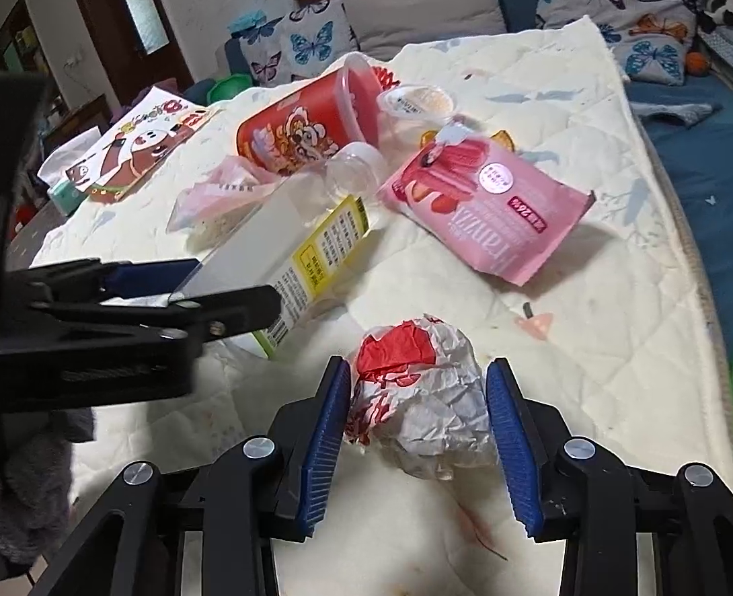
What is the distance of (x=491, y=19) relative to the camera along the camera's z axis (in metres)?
1.20

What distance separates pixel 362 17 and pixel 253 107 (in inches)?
45.23

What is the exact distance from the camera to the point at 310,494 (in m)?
0.07

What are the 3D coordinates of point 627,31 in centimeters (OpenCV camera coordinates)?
(84.2, -87.5, 95.4)

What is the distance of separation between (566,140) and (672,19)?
1321 mm

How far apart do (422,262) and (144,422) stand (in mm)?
186

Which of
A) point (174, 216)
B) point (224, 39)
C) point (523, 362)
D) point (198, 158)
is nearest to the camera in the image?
point (523, 362)

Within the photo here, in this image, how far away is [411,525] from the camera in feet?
0.45

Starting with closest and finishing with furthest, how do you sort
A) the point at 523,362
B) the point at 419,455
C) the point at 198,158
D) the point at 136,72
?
1. the point at 419,455
2. the point at 523,362
3. the point at 198,158
4. the point at 136,72

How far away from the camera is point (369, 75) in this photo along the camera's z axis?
302 millimetres

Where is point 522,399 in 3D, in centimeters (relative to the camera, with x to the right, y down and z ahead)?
(3.7, 2.5, 9.4)

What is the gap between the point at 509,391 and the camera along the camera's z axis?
9.9 centimetres

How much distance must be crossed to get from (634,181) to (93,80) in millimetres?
3452

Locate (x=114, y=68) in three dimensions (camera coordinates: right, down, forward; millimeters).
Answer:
(-1909, -1583, 2275)

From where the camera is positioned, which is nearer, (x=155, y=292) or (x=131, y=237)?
(x=155, y=292)

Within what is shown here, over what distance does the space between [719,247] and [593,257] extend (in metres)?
0.54

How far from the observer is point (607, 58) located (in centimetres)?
33.2

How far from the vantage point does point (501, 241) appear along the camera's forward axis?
0.611 feet

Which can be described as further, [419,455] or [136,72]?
[136,72]

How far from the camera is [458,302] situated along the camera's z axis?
200 millimetres

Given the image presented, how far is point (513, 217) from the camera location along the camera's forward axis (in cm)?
18.6

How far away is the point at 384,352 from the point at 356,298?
0.10 meters

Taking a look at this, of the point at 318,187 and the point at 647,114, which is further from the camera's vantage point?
the point at 647,114
